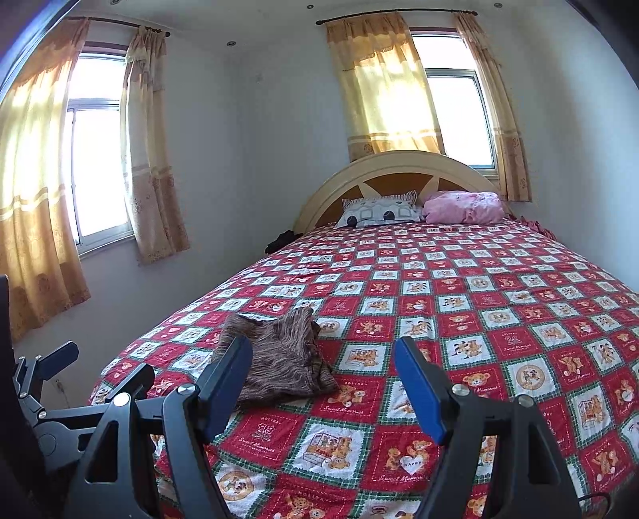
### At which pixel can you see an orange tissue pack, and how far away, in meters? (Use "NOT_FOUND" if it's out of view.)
NOT_FOUND

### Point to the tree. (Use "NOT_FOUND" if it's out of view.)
NOT_FOUND

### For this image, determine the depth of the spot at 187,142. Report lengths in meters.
Looks like 1.52 meters.

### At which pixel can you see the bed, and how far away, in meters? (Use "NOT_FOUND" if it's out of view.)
480,299, 0.51 meters

